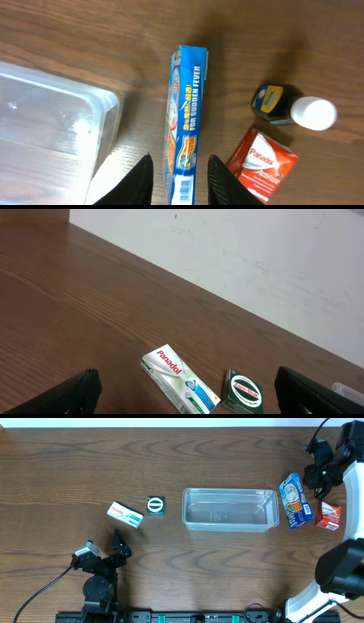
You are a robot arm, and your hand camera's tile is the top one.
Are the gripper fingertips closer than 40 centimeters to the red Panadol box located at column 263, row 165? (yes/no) yes
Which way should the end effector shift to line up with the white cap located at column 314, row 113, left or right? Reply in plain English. In this image, the white cap located at column 314, row 113 sits on the gripper's right.
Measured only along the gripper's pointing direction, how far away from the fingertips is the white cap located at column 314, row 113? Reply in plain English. Counting only the direction the gripper points, the white cap located at column 314, row 113 is ahead of the jaw tips by 7.6 centimeters.
